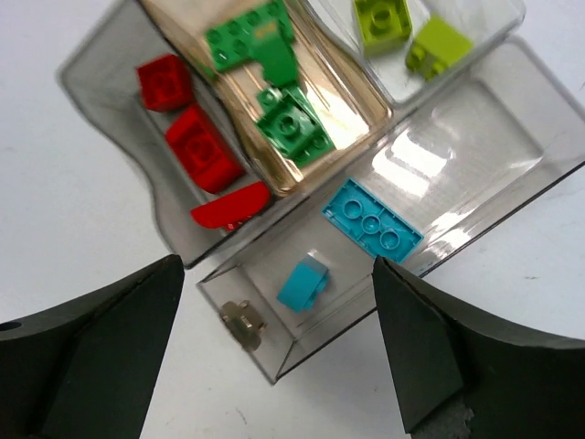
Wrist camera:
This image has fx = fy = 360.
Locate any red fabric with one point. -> I'd need a view that shows the red fabric, and this one doesn't.
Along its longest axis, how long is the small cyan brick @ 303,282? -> around 39 millimetres
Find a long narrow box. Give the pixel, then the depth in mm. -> 457,145, 247 millimetres
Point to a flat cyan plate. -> 371,220
